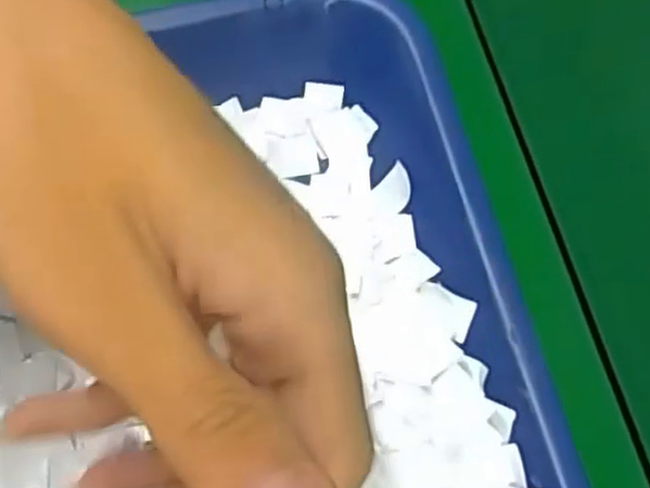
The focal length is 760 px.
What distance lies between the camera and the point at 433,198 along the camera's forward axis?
280 millimetres

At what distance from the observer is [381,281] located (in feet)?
0.914

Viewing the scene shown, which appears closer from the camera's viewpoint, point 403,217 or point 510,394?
point 510,394

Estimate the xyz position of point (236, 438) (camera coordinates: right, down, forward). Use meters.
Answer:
(-0.014, 0.031, 0.118)

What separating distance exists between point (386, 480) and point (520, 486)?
4.3 cm

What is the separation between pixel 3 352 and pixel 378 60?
17.8 centimetres

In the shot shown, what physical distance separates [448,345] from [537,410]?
0.036 m

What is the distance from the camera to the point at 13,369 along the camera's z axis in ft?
0.837

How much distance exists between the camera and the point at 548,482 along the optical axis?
9.41 inches

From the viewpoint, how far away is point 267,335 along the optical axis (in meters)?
0.139

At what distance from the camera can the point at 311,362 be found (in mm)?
144

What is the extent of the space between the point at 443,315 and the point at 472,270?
0.018 meters

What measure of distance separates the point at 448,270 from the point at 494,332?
2.8 centimetres

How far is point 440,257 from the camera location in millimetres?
274

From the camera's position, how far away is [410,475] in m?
0.239

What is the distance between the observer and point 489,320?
25.6 cm

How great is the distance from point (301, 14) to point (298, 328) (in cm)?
18.8

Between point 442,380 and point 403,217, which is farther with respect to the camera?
point 403,217

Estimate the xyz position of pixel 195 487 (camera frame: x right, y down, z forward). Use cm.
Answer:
(-2.1, 3.9, 11.6)

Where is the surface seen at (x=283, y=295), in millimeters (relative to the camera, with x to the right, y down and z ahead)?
(-7, 9, 135)
